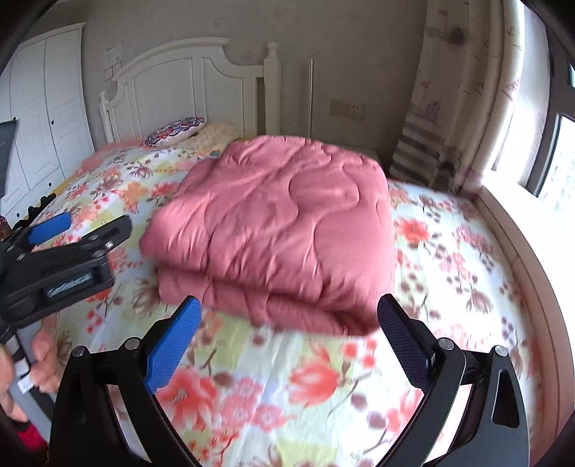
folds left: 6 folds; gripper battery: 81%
Prompt: Check whether the distance from the camera to the blanket at pixel (280,215) exceeds 10 inches. Write 1 for yes and 0 for no.
Response: 0

Prompt: Verify: the spot at (351,140) has smaller depth from the camera than the spot at (194,383). Write 1 for yes and 0 for no.
Response: 0

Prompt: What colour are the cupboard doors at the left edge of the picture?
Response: The cupboard doors are white.

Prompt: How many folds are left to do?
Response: 6 folds

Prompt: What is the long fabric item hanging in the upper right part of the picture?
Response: It is a curtain.

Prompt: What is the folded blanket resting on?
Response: The folded blanket is on a bed with a floral cover.

